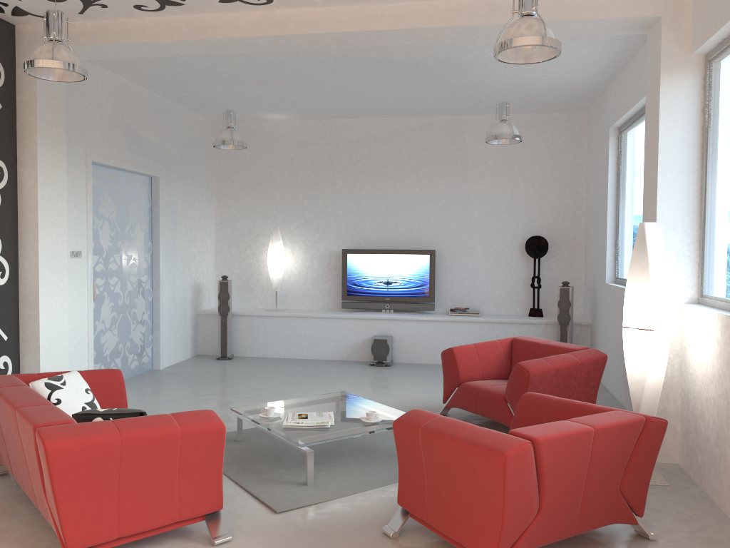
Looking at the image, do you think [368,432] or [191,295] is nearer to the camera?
[368,432]

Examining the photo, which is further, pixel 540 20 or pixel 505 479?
pixel 540 20

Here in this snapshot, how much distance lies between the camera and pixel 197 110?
8.93 meters

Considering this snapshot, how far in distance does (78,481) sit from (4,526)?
999 millimetres

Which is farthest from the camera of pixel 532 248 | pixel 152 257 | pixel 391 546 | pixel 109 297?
pixel 532 248

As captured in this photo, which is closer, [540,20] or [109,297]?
[540,20]

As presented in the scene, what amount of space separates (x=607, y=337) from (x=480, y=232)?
2552 mm

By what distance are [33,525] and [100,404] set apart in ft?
3.35

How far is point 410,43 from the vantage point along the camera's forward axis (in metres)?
5.30

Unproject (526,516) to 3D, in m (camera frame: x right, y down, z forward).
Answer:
(0.75, 1.12, 2.93)

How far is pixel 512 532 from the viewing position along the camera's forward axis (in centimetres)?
291

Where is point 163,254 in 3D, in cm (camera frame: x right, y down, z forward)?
(-261, -25, 821)

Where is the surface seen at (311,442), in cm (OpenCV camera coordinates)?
(-36, 112, 422)

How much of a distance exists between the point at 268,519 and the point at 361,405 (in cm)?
164

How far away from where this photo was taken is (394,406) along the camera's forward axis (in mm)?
6360

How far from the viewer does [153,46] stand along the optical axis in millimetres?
5416

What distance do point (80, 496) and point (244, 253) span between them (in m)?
6.90

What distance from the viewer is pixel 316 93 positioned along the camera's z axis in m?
7.84

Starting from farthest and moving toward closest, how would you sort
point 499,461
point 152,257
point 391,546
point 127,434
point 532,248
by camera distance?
point 532,248
point 152,257
point 391,546
point 127,434
point 499,461

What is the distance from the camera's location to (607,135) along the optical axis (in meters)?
7.49

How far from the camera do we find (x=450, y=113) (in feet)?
29.3

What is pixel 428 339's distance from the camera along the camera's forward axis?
343 inches

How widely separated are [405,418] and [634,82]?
14.9ft
